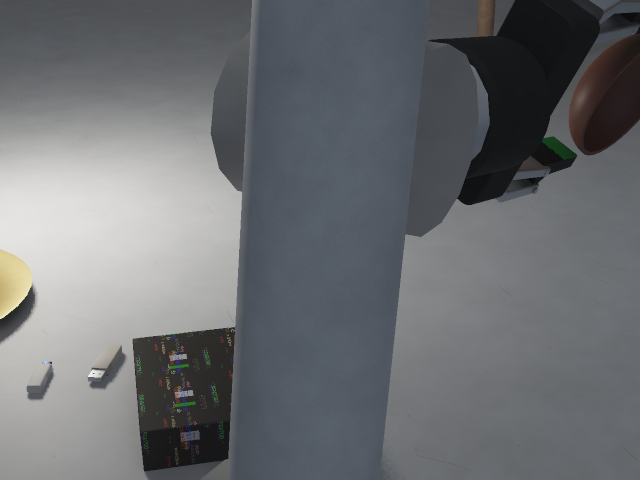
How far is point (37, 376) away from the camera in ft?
2.627

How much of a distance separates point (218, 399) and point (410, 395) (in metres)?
0.163

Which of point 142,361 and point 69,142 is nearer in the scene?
point 142,361

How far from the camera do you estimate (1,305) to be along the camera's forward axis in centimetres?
90.5

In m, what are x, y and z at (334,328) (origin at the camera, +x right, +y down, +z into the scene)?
(0.005, 0.033, 0.363)

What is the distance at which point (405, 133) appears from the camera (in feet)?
1.164

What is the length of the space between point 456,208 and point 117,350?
0.477 m

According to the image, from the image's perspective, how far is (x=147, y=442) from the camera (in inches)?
27.01

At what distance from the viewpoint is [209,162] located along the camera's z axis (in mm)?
1302

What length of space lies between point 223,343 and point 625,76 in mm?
375

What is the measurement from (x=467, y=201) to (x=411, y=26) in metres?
0.237

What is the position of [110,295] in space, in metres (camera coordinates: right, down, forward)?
(-0.207, 0.055, 0.949)

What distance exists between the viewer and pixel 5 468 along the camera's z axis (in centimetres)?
70.1

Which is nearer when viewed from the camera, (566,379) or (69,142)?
(566,379)

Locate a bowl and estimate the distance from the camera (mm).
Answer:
(614,102), 672 mm

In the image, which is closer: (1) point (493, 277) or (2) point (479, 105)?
(2) point (479, 105)

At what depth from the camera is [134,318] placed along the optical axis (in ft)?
2.971

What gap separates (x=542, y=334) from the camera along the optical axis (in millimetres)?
871
